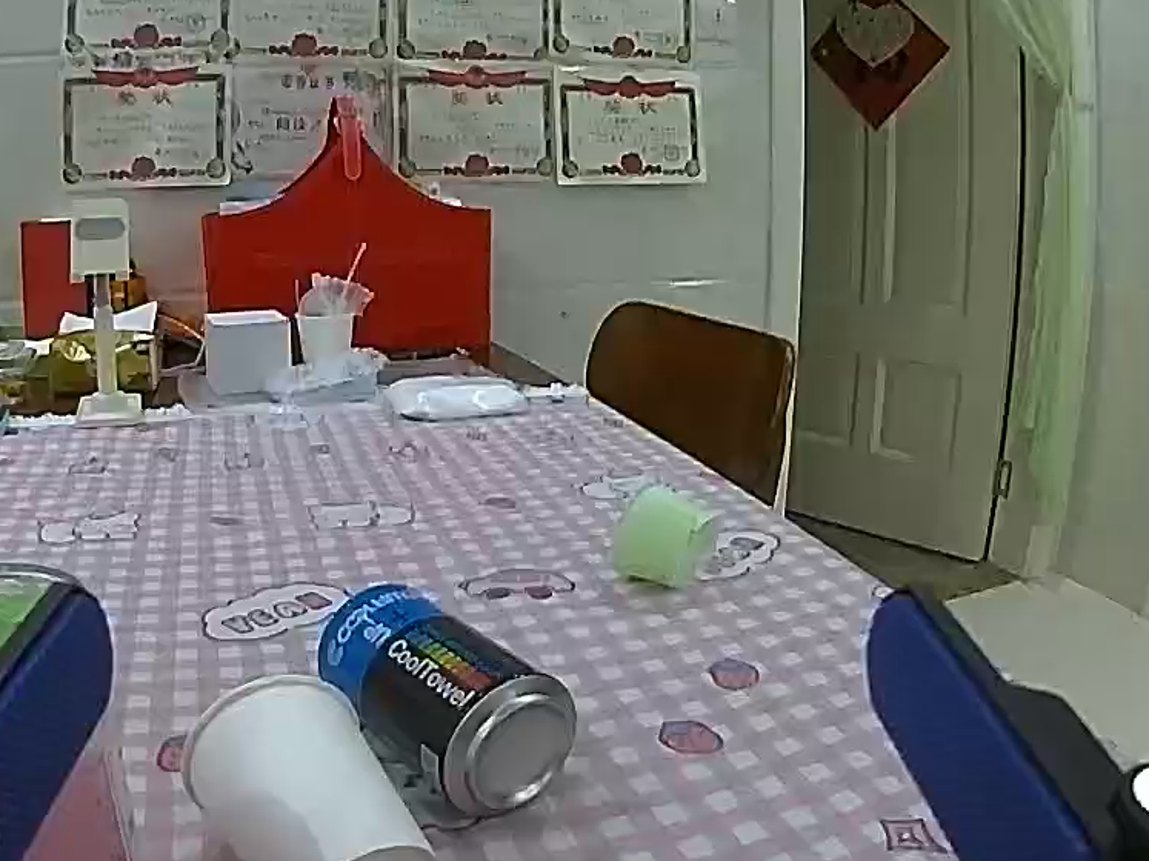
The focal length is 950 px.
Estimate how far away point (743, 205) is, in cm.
171.2
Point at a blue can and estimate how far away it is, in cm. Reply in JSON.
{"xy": [443, 698], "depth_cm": 34.2}
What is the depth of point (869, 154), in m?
2.400
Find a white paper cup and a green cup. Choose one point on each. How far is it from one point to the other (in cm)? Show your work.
White paper cup: pixel (280, 767), depth ≈ 28.9 cm
Green cup: pixel (657, 545), depth ≈ 55.4 cm
Gap in the image plane ≈ 17.2 cm
Depth gap = 55.4 − 28.9 = 26.5 cm
Distance = √(gap in the image plane² + depth gap²) = √(17.2² + 26.5²) = 31.6 cm
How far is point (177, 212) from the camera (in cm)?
144.5
